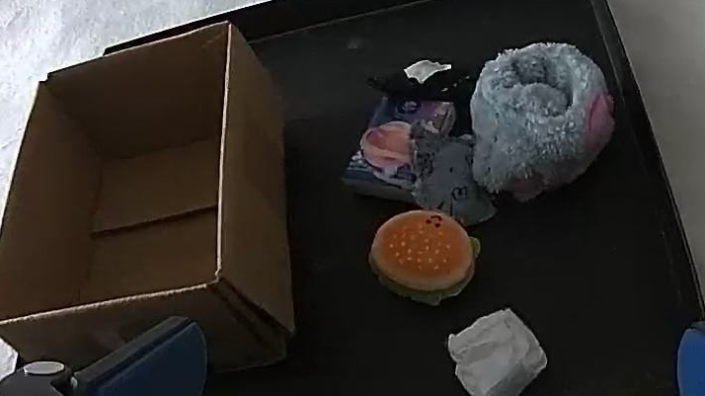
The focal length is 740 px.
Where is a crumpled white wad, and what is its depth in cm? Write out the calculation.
Pixel: (497, 356)
Edges: (460, 382), (535, 336)
Apparent span = √((535 - 460)² + (382 - 336)²) = 88 px
True span ≈ 4.2 cm
Depth = focal length × true span / apparent span = 740 × 4.2 / 88 = 35.3 cm
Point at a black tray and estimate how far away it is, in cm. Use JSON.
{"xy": [658, 207], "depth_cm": 38.8}
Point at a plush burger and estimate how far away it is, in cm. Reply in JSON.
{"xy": [426, 257], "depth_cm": 37.7}
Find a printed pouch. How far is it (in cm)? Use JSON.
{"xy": [396, 148], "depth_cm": 43.4}
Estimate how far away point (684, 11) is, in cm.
48.8
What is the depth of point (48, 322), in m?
0.32
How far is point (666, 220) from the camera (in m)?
0.37
